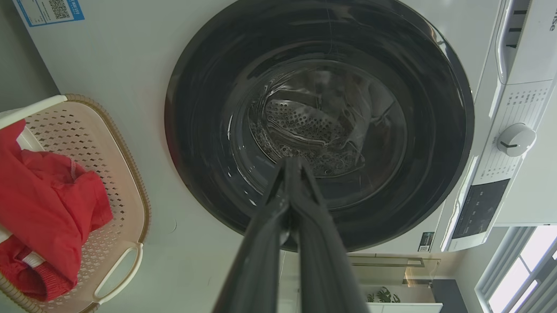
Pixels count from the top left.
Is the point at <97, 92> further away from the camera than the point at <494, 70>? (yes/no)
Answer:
Yes.
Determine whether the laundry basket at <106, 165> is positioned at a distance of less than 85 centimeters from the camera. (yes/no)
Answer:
Yes.
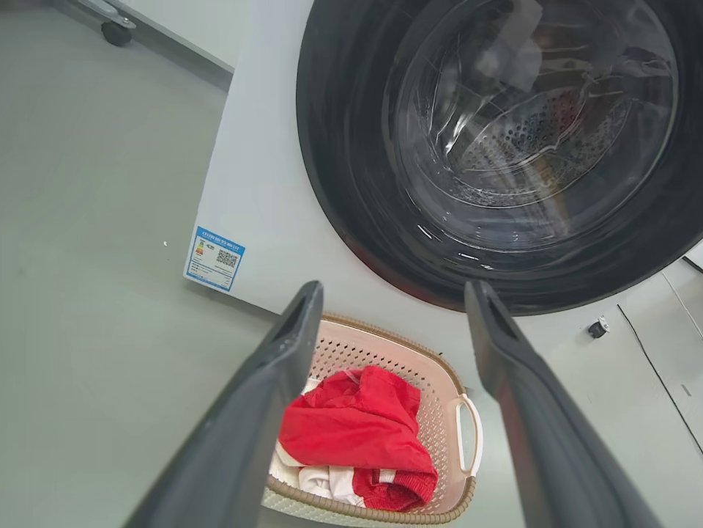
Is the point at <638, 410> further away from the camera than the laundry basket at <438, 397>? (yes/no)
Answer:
Yes.
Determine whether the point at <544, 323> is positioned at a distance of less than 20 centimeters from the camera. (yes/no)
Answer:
No.
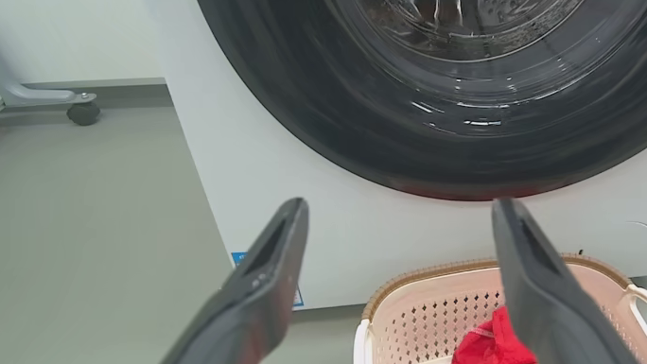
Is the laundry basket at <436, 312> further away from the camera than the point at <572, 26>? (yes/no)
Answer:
Yes.
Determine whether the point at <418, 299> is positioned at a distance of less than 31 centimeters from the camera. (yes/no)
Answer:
No.
